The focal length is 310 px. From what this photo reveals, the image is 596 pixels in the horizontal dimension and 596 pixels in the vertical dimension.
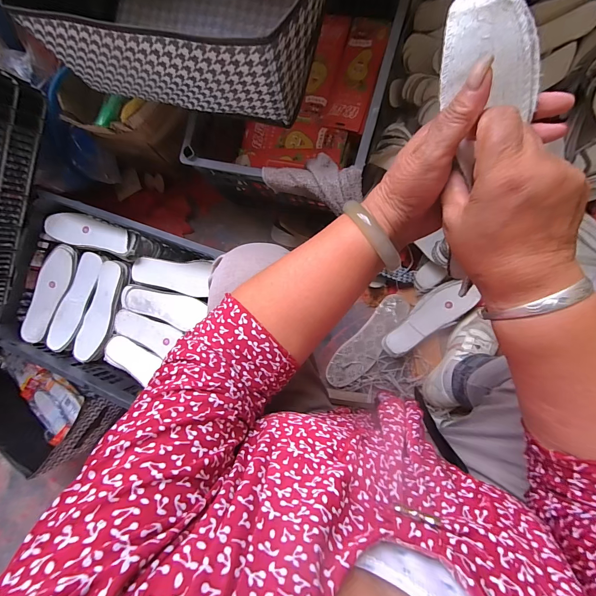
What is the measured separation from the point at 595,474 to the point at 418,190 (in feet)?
0.775

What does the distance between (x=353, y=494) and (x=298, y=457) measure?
0.147 ft

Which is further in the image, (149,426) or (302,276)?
(302,276)

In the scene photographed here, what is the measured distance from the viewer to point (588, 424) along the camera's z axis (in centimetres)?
22.6

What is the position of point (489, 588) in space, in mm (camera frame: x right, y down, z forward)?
(102, 157, 175)

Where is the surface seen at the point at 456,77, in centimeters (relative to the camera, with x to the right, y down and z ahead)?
(10.8, -15.2, 22.6)

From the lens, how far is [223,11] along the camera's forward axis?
0.576 meters

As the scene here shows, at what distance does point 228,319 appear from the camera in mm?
278

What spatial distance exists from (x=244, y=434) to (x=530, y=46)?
35.2 centimetres

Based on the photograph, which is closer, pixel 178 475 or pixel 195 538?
pixel 195 538

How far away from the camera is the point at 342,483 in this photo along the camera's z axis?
0.215 m

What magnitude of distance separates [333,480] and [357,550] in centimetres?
4.0

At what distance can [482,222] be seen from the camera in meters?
0.211

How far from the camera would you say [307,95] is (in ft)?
2.453

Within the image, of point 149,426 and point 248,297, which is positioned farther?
point 248,297

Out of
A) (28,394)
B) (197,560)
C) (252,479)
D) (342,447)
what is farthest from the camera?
(28,394)

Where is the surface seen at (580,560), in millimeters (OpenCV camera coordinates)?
(191, 179, 225)

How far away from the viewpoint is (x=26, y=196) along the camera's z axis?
1.994 feet

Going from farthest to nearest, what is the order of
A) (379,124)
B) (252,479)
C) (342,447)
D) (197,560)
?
1. (379,124)
2. (342,447)
3. (252,479)
4. (197,560)

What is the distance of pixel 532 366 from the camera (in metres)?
0.236

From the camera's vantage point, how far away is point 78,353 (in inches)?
26.38

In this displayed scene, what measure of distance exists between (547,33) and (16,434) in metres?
1.652

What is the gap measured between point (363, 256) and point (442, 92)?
0.125 meters
